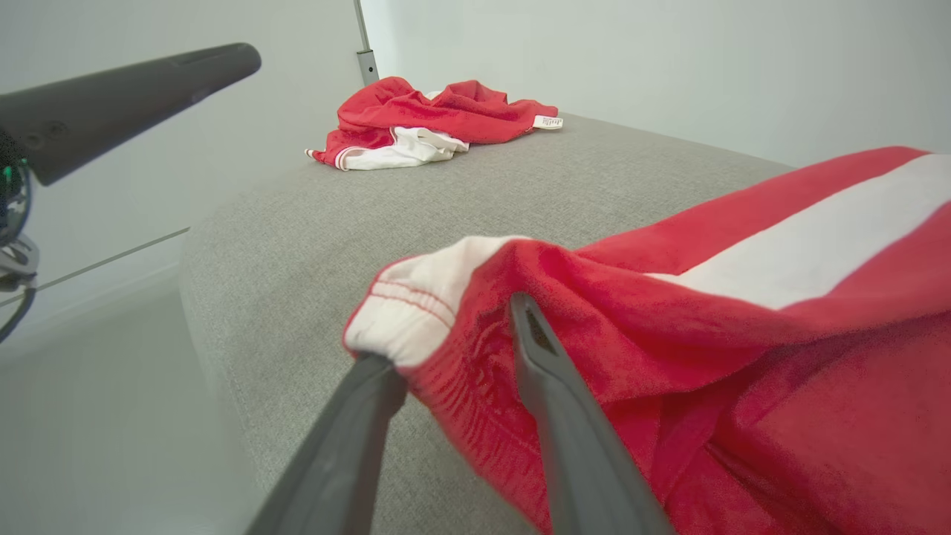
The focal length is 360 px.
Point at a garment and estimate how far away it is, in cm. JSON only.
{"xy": [404, 128], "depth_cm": 37.3}
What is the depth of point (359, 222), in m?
0.30
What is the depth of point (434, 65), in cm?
89.7
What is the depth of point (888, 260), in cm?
11.1
